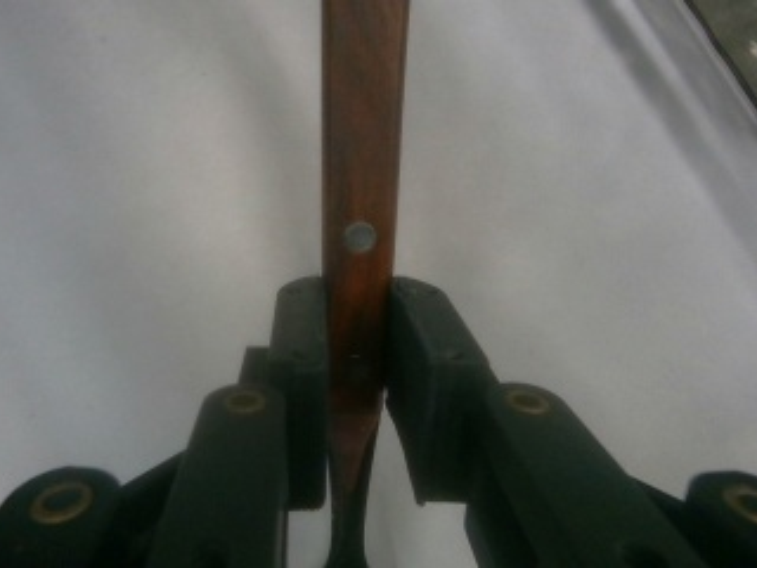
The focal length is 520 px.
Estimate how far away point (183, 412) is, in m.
0.142
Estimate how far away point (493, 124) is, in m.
0.150
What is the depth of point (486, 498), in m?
0.066
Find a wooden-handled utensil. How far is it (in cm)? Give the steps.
Pixel: (363, 214)
Edges: (325, 269), (391, 269)
Span in the image = 391 - 325 = 66 px
Actual span: about 1.1 cm
Distance = focal length * actual span / span in the image = 520 * 1.1 / 66 = 8.7 cm
